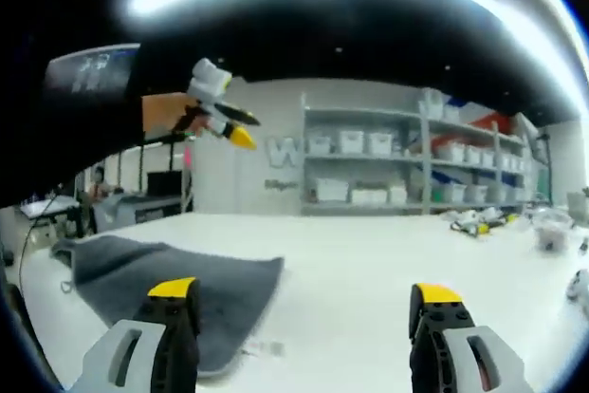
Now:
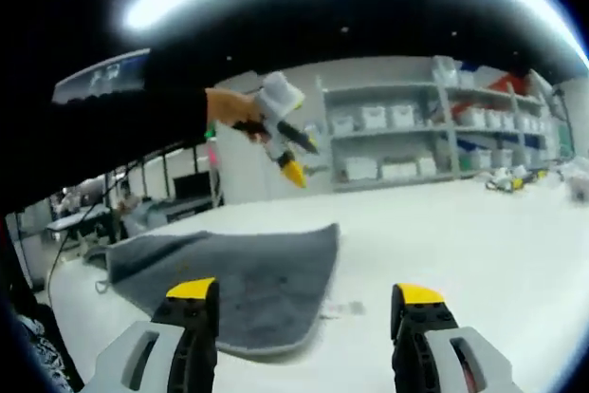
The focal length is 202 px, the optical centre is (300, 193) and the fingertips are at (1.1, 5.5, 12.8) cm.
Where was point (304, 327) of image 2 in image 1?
[226, 358]
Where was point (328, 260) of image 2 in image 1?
[264, 296]
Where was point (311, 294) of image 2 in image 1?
[239, 328]
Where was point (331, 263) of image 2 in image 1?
[266, 299]
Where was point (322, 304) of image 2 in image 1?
[245, 340]
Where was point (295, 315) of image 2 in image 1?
[222, 346]
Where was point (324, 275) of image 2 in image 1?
[256, 311]
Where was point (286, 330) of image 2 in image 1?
[211, 358]
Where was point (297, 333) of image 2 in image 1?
[220, 362]
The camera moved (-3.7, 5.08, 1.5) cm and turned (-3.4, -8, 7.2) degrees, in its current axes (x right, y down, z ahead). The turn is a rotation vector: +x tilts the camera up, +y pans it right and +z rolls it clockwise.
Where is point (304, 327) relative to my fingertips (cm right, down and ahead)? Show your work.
In image 1: (226, 358)
Lens distortion: too large to triangulate
Depth by eye: about 15.0 cm
Right of the camera: about 0.3 cm
Down from the camera: about 11.9 cm
From the fingertips = (right, down, depth) - fingertips = (0.3, 11.9, 15.0) - (1.1, 5.5, 12.8) = (-0.8, 6.4, 2.2) cm
Between the fingers? no
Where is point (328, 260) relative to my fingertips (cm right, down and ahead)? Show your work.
In image 1: (264, 296)
Lens distortion: too large to triangulate
Depth by eye: about 28.6 cm
Right of the camera: about 4.2 cm
Down from the camera: about 9.9 cm
From the fingertips = (right, down, depth) - fingertips = (4.2, 9.9, 28.6) - (1.1, 5.5, 12.8) = (3.1, 4.4, 15.8) cm
Between the fingers? no
